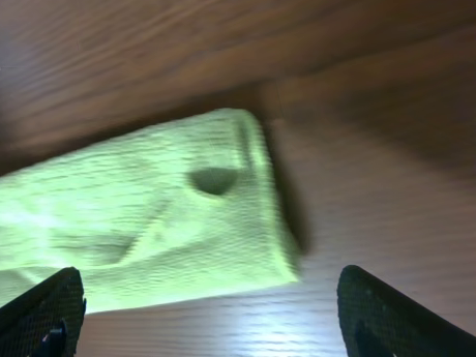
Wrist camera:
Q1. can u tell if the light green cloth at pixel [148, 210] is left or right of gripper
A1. left

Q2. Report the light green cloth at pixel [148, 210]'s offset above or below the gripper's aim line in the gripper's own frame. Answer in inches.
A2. 1.1 in down

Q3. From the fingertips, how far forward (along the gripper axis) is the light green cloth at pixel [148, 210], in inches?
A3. about 3.6 in

